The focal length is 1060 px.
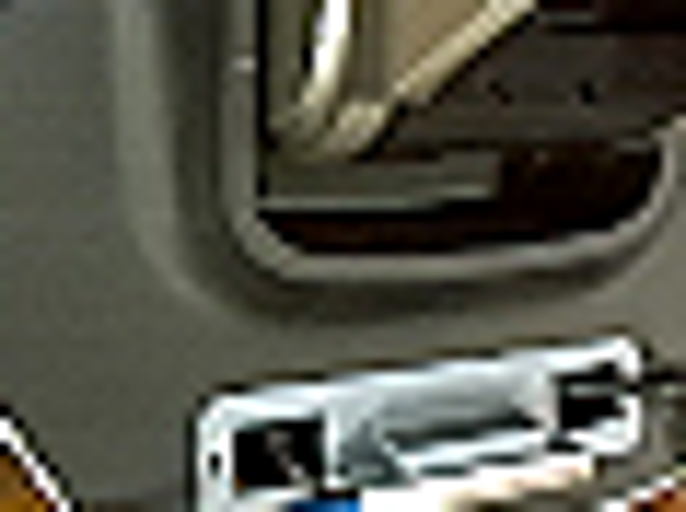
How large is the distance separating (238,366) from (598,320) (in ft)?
0.585

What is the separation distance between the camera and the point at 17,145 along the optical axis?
381 mm

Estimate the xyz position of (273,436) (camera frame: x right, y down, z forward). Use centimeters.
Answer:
(-2.9, 7.2, 43.2)

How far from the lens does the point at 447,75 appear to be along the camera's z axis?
0.309 metres

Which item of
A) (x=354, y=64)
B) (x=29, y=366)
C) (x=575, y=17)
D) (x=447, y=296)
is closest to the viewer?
(x=575, y=17)

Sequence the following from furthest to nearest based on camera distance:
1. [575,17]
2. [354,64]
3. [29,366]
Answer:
[29,366] → [354,64] → [575,17]

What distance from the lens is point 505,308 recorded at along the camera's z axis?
0.479 metres

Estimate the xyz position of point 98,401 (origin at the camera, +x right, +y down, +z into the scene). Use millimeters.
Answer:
(-95, 56, 410)

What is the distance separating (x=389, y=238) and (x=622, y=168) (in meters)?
0.118

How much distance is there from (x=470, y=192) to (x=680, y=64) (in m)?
0.253

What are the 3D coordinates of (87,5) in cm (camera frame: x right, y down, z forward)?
(-9.5, -9.2, 37.8)

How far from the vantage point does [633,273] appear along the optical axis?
50.7cm

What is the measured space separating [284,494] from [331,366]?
0.178ft

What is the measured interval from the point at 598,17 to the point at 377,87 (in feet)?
0.251

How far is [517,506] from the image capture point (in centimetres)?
49.3

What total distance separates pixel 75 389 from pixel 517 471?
0.186 meters

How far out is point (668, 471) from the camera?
1.723 ft

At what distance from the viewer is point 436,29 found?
0.295m

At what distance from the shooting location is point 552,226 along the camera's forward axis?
1.523ft

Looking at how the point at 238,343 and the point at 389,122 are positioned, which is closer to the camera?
the point at 389,122

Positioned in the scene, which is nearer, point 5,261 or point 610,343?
point 5,261

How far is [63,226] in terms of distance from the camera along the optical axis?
39.4 centimetres

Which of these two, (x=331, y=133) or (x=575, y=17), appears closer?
(x=575, y=17)
